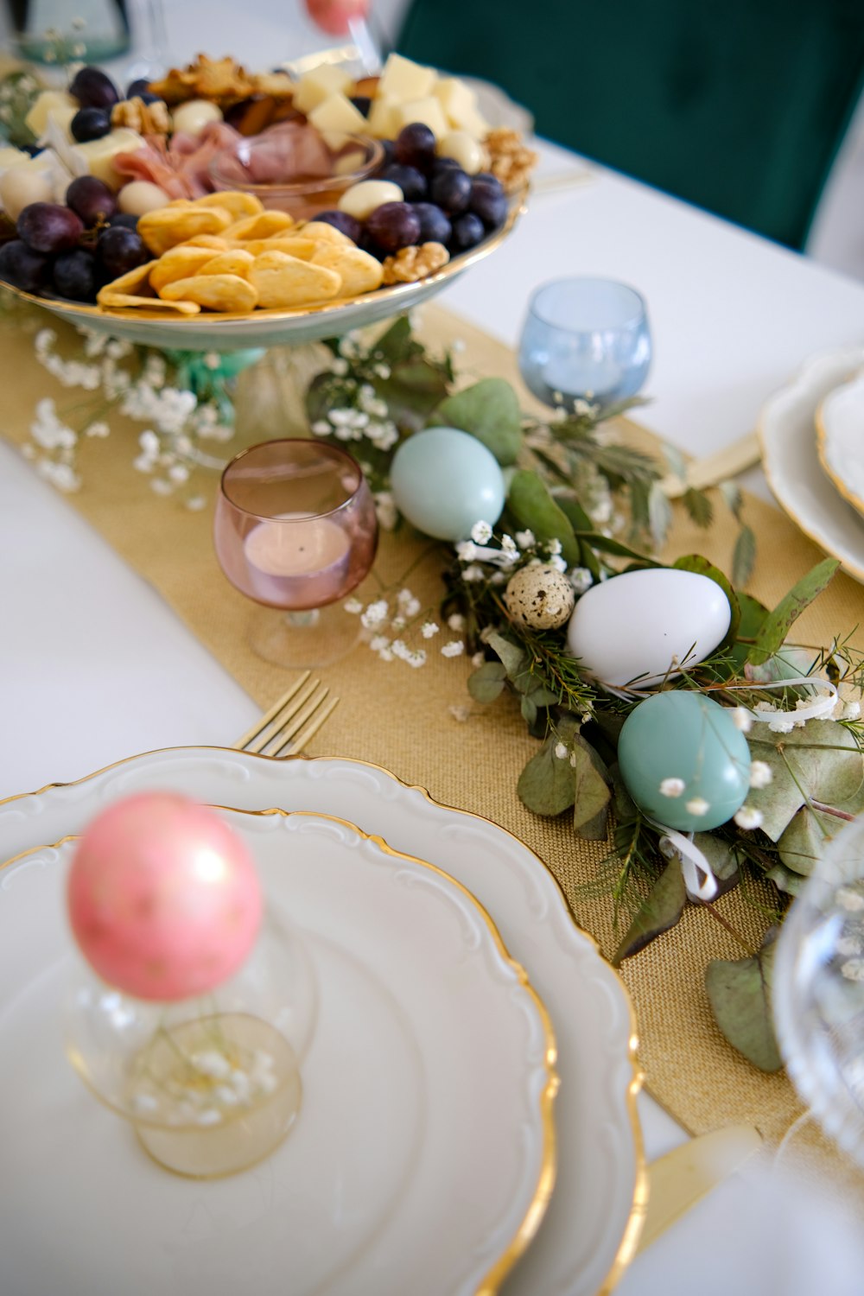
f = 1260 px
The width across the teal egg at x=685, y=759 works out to 1.7 inches.
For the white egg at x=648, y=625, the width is 1.6 inches.
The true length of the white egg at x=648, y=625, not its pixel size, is 2.4 inches.
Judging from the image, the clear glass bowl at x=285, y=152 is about 3.3 inches long.
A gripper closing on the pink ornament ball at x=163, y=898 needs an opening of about 1.9 inches.
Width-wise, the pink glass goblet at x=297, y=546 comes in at 2.5 inches.
